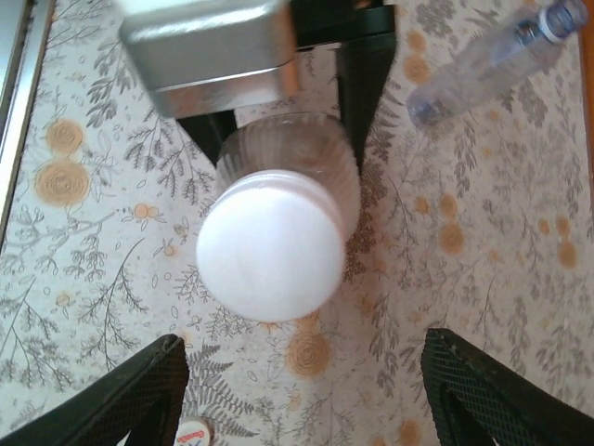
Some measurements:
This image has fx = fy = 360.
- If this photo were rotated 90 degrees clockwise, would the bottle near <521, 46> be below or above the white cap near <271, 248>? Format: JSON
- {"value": "below"}
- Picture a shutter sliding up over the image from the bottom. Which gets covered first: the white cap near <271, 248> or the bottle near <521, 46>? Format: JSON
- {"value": "the white cap"}
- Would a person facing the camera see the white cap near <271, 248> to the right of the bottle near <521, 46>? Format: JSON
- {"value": "yes"}
